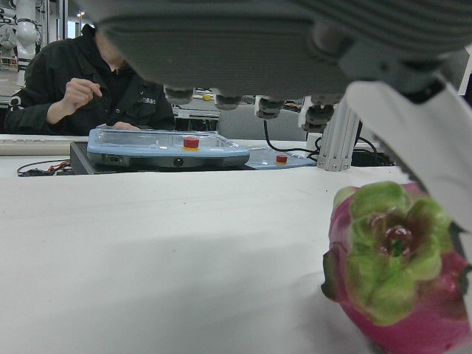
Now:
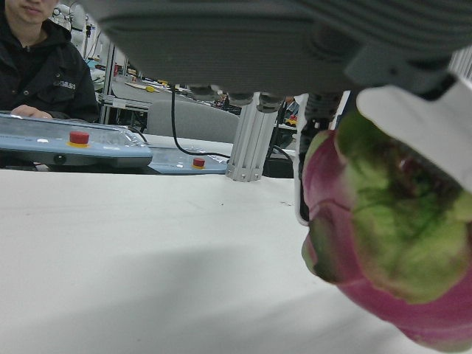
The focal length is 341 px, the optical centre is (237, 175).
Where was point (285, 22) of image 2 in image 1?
on the gripper
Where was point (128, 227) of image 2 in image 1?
[261, 211]
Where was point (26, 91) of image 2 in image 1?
[117, 109]
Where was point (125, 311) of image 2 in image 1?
[295, 269]
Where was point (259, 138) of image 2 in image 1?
[348, 129]
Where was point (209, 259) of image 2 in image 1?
hidden
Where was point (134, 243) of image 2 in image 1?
[273, 222]
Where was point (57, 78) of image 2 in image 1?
[141, 95]
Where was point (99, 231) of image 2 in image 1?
[242, 214]
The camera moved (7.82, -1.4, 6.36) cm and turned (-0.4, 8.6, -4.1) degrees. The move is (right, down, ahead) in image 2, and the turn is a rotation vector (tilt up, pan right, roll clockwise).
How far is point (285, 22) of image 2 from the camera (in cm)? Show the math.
Match in image 1: it moves with the camera, so can't triangulate
Depth by eye ≈ 7.7 cm
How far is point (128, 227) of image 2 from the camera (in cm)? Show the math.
Match in image 1: (261, 211)
Lens distortion: small
With the camera's turn undone = (261, 211) rotated by (0.4, -8.6, 4.1) degrees = (207, 208)
Disparity in x = 207 − 128 = 79 px
Pixels from centre = 207 − 237 = -30 px
Depth = (focal length × move right − pixels from centre × move ahead) ÷ disparity = (341 × 7.82 − (-30) × 6.36) ÷ 79 = (2666.62 − (-190.8)) ÷ 79 = 2857.42 ÷ 79 = 36.2 cm
